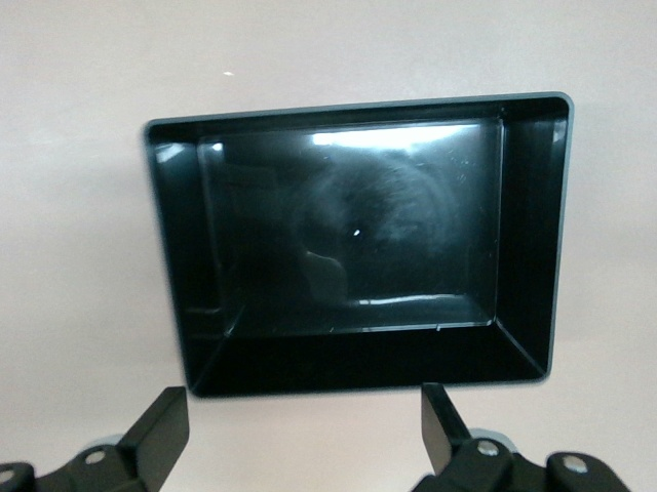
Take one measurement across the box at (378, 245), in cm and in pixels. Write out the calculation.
Real span ≈ 33.0 cm
Opposite edges: (166, 257), (560, 236)
Apparent span = √((560 − 166)² + (257 − 236)²) = 395 px
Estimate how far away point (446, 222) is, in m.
0.413
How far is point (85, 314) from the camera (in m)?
0.447
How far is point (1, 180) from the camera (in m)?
0.411
